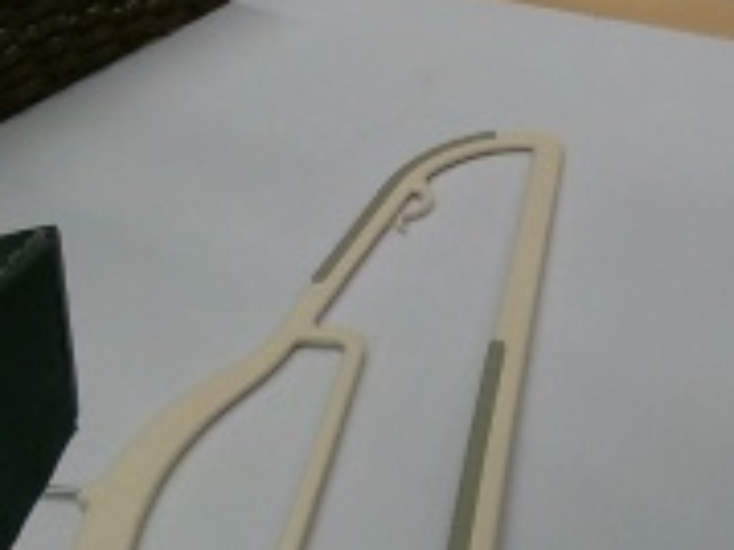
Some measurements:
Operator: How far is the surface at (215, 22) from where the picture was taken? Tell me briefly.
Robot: From the lens, the surface at (215, 22) is about 21.8 in away.
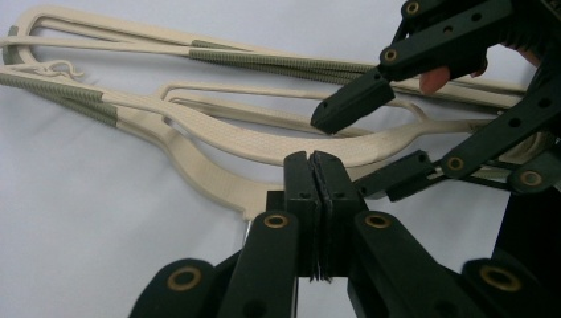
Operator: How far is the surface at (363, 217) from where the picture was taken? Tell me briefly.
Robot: From the lens, the surface at (363, 217) is about 2.8 in away.
